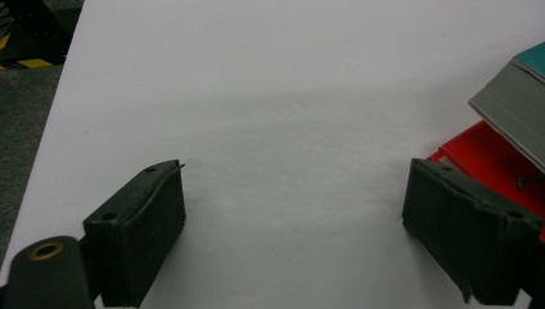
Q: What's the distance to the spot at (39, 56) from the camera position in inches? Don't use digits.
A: forty-one inches
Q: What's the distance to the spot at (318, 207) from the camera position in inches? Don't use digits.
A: four inches
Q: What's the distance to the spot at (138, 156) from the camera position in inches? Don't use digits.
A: five inches
